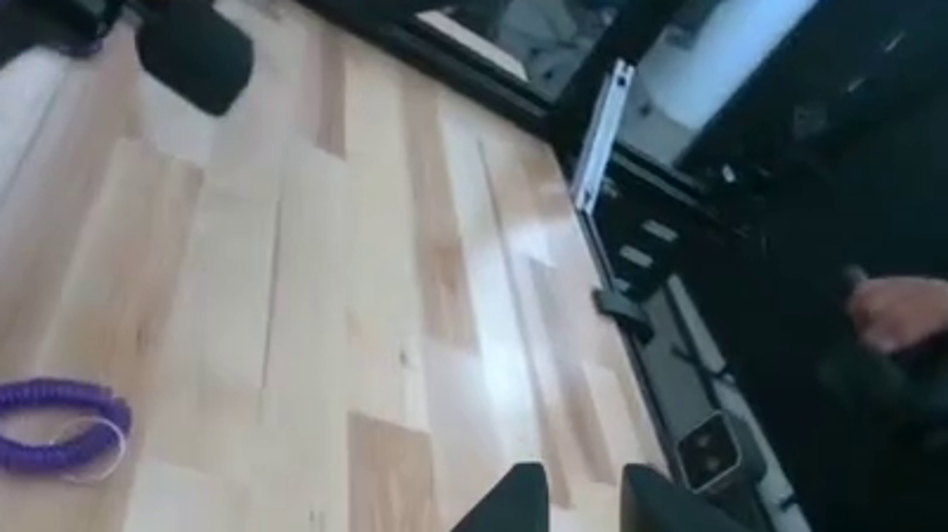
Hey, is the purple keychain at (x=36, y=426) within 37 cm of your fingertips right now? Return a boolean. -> True
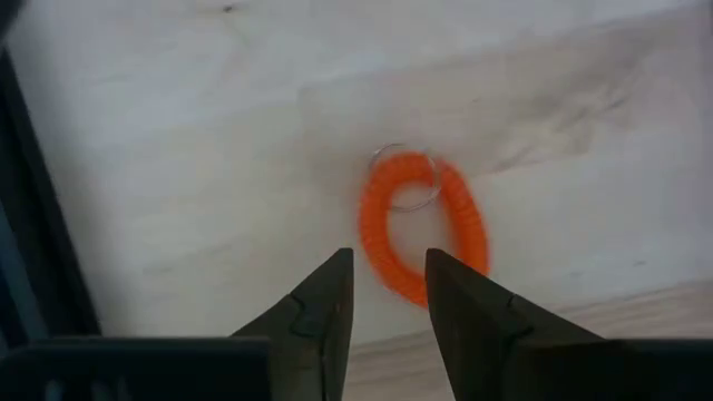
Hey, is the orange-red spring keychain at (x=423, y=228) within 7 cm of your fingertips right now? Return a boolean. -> True
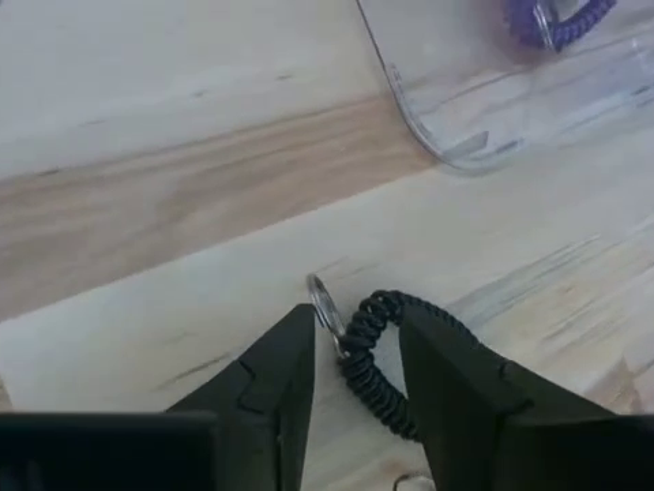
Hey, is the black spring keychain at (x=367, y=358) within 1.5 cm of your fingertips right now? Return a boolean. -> False
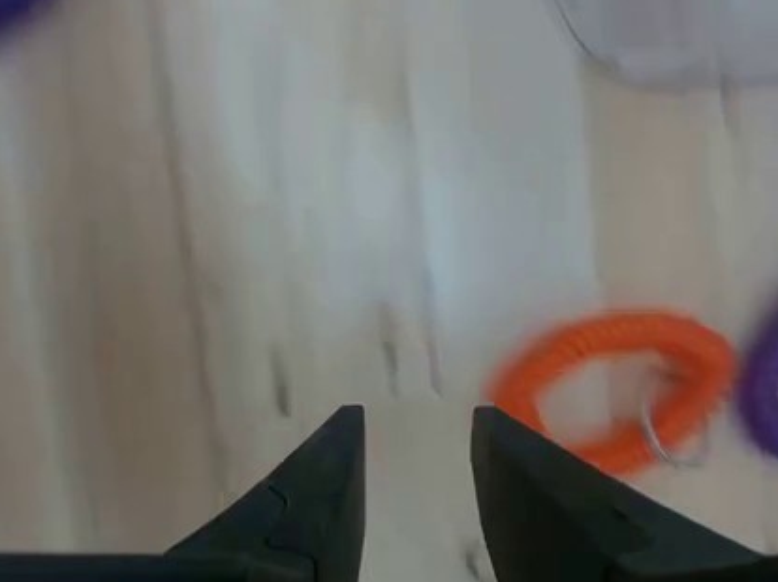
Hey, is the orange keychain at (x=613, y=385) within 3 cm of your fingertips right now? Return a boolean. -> False
